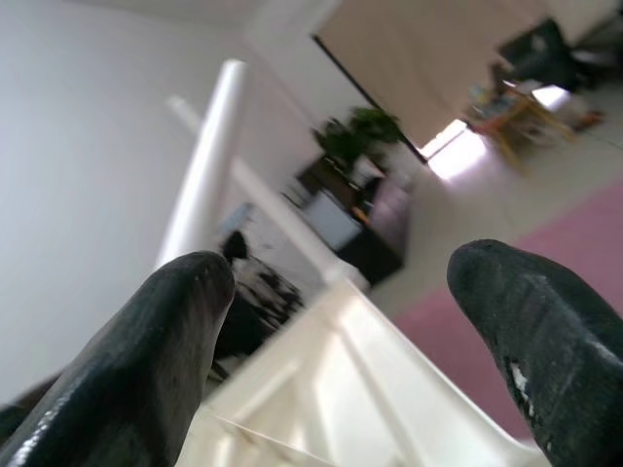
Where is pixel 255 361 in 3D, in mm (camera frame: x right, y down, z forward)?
(-78, 199, 572)

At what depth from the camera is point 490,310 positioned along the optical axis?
84 millimetres

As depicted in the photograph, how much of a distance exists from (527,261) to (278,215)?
1.842 ft

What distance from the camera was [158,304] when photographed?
68 millimetres

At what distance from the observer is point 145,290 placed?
72 millimetres

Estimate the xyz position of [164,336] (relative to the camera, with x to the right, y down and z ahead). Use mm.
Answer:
(-23, 18, 62)

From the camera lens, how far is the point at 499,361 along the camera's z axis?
8.3cm

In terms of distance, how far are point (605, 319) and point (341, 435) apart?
1.130ft

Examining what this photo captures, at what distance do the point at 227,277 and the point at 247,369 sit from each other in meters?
0.51

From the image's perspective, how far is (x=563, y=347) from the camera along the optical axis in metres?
0.06

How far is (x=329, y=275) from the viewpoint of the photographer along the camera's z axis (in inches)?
24.24

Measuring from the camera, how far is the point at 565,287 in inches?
2.64

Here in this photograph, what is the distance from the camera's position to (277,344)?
22.82 inches

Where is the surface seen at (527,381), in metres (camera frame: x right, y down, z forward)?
(0.041, 0.029, 0.072)

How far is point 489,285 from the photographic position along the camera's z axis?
0.08 meters
